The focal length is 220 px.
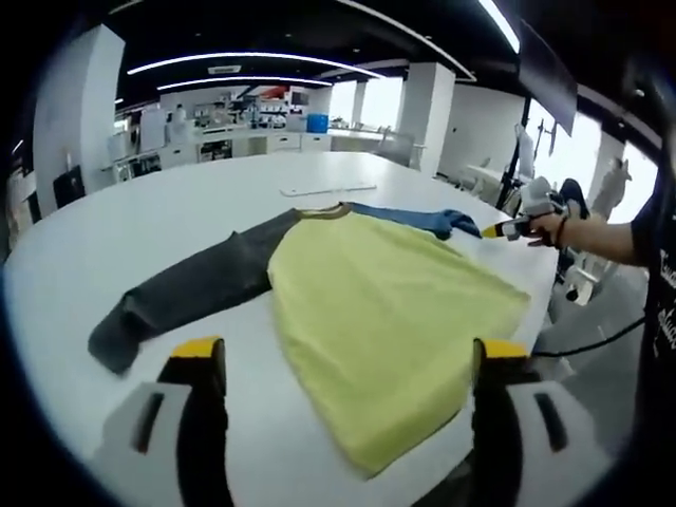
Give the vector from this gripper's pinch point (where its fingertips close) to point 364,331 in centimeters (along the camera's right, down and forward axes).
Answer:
(2.2, 3.8, 10.4)

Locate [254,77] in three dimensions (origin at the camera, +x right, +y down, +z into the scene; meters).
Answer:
(-2.678, -4.921, 4.592)

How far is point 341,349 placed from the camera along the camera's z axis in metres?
0.207

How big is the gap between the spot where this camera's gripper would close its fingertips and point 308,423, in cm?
9.9

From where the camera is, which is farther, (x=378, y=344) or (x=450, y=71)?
(x=450, y=71)

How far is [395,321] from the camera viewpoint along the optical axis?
245mm

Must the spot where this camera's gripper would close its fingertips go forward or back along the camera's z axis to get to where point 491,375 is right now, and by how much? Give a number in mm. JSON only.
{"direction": "back", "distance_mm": 58}

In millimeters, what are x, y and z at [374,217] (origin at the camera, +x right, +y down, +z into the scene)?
(59, -68, 477)

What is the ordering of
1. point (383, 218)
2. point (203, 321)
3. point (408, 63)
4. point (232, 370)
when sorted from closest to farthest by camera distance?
point (232, 370) → point (203, 321) → point (383, 218) → point (408, 63)

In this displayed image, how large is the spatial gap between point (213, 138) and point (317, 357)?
8.153ft

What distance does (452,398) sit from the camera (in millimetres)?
164

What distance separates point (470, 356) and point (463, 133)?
5620mm

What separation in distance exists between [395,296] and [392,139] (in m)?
3.053

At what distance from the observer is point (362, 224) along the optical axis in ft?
1.420

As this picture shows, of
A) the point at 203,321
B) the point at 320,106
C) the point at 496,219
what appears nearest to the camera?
the point at 203,321

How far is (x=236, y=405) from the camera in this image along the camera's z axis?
5.49 inches

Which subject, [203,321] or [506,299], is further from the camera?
[506,299]

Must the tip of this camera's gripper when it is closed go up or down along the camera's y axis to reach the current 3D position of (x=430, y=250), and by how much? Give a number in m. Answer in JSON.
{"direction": "up", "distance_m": 0.047}

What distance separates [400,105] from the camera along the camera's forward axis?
4.571 metres

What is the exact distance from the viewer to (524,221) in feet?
1.122

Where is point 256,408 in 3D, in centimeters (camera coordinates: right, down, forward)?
(-7.7, 13.6, 14.2)

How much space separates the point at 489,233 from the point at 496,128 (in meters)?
5.102

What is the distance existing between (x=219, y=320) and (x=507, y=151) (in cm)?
539.6

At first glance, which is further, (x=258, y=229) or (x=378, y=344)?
(x=258, y=229)

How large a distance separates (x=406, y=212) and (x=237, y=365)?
1.562ft

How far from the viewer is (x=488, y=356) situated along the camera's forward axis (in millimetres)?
78

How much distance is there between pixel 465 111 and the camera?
403.3 centimetres
